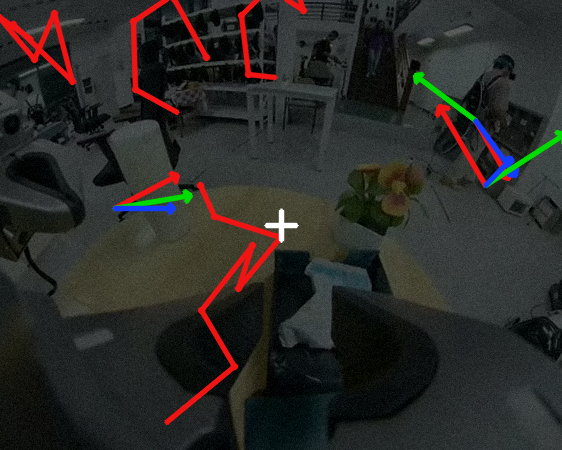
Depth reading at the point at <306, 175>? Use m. Approximately 1.72m
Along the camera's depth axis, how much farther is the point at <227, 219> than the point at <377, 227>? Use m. Approximately 0.10m
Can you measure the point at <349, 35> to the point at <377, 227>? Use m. Approximately 5.20m
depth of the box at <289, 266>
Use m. Approximately 0.23m
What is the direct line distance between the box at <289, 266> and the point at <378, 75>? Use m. Approximately 5.24m
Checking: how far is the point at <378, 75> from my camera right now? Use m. Approximately 3.15m
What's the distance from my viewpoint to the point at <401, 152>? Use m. Approximately 2.17m
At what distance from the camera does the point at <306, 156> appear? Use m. Approximately 1.98m
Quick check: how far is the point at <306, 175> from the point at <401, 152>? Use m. Approximately 1.66m
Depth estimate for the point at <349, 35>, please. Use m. Approximately 2.65m
